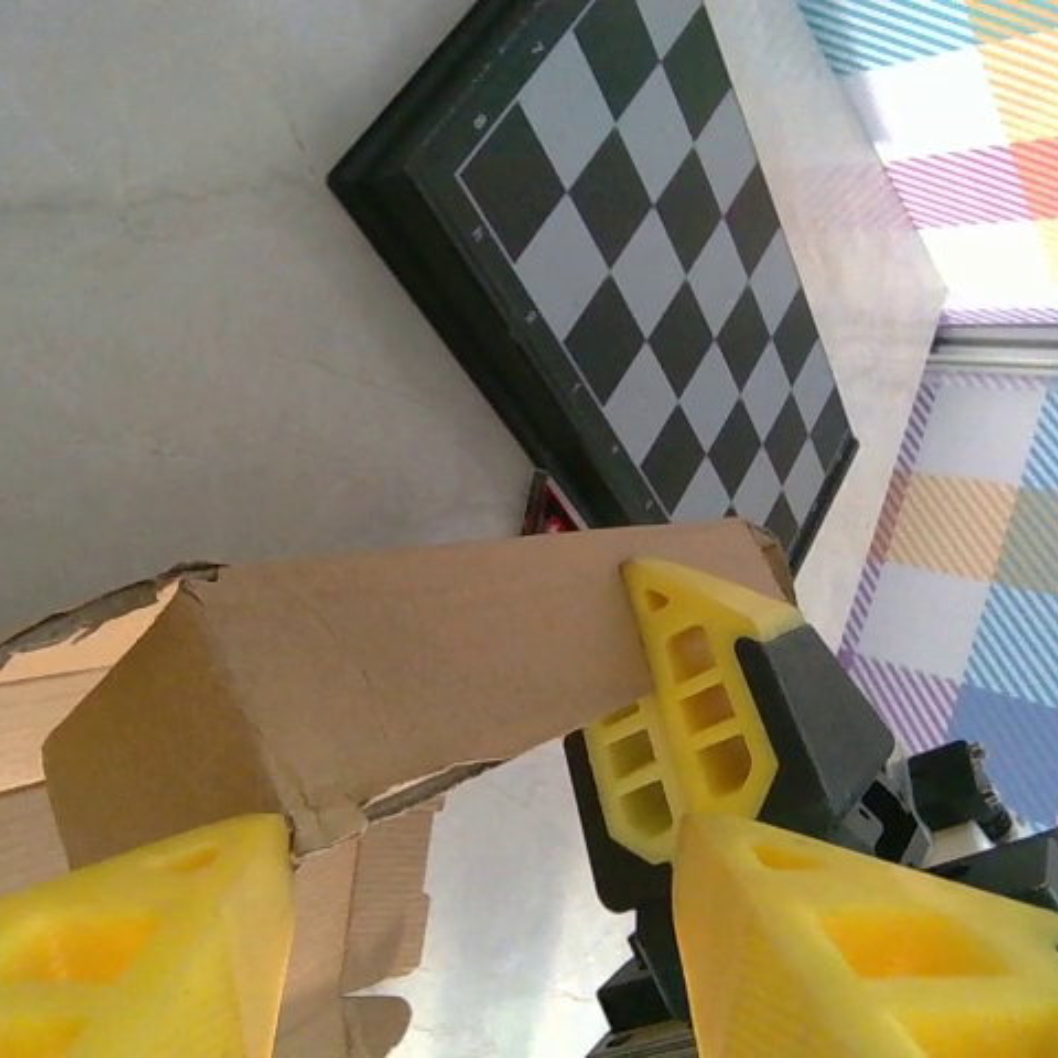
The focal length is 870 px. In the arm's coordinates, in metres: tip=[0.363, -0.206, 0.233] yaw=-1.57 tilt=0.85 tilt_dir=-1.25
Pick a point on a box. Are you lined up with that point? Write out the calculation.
Box: pixel (325, 693)
Going straight down, the gripper lands at: (355, 791)
Error right in the picture ~ 0.002 m
Error up in the picture ~ 0.010 m
Picture right, in the arm's axes = (cos(yaw), sin(yaw)) = (cos(-1.57), sin(-1.57)) = (0.001, -1.000)
Picture up, in the arm's axes = (-sin(yaw), cos(yaw)) = (1.000, 0.001)
Move = error right * picture right + error up * picture up = 0.002 * (0.001, -1.000) + 0.010 * (1.000, 0.001) = (0.010, -0.002) m
Goal = tip + move = (0.363, -0.206) + (0.010, -0.002) = (0.373, -0.208) m
Distance to move = sqrt(0.010**2 + (-0.002)**2) = 0.010 m
Lined up (within 0.02 m)? 0.010 < 0.02, so yes
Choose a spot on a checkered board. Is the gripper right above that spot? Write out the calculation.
Checkered board: pixel (560, 188)
Going straight down, the gripper lands at: (355, 791)
Error right in the picture ~ 0.212 m
Error up in the picture ~ 0.110 m
Picture right, in the arm's axes = (cos(yaw), sin(yaw)) = (cos(-1.57), sin(-1.57)) = (0.001, -1.000)
Picture up, in the arm's axes = (-sin(yaw), cos(yaw)) = (1.000, 0.001)
Move = error right * picture right + error up * picture up = 0.212 * (0.001, -1.000) + 0.110 * (1.000, 0.001) = (0.110, -0.212) m
Goal = tip + move = (0.363, -0.206) + (0.110, -0.212) = (0.473, -0.418) m
Distance to move = sqrt(0.110**2 + (-0.212)**2) = 0.239 m
Lined up (within 0.02 m)? 0.239 >= 0.02, so no
